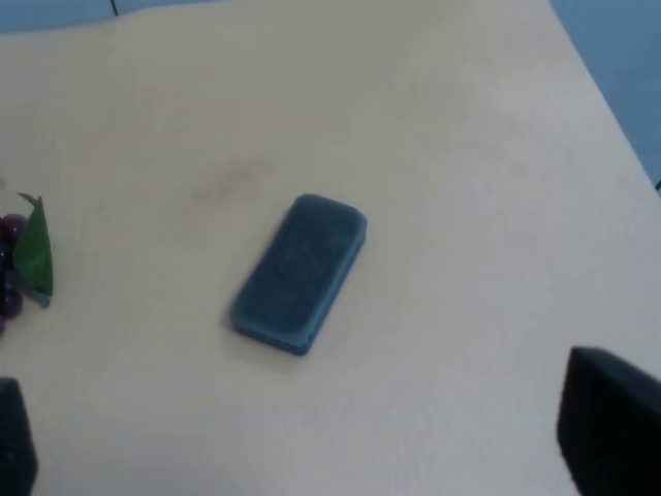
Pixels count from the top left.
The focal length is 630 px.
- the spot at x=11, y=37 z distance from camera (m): 0.585
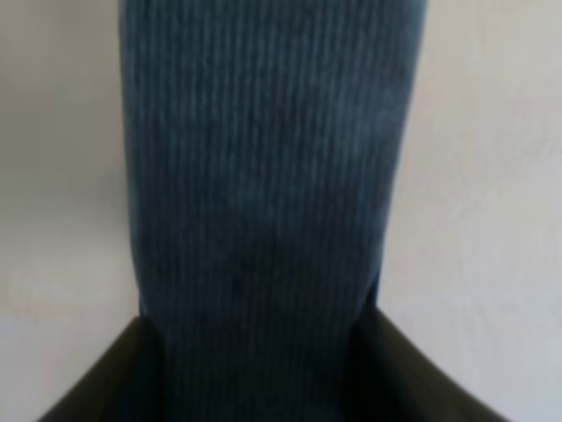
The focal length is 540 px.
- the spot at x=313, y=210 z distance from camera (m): 0.098
